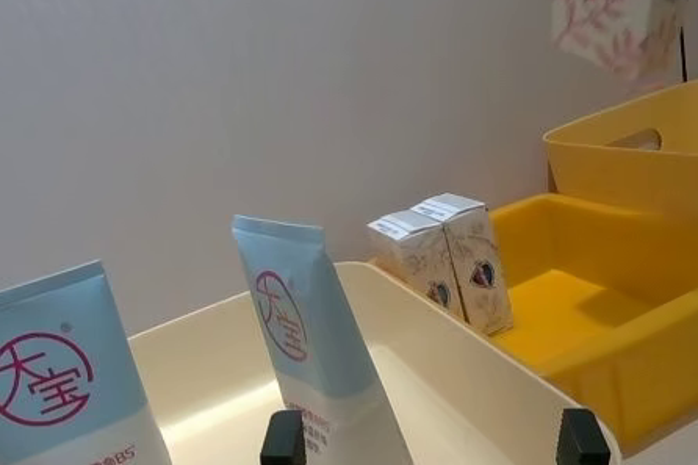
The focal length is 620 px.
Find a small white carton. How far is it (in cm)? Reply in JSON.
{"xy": [464, 216], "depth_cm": 42.8}
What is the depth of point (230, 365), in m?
0.48
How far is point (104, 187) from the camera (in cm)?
41.5
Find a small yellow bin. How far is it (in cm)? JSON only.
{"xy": [609, 310], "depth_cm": 46.0}
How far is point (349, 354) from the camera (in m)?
0.23
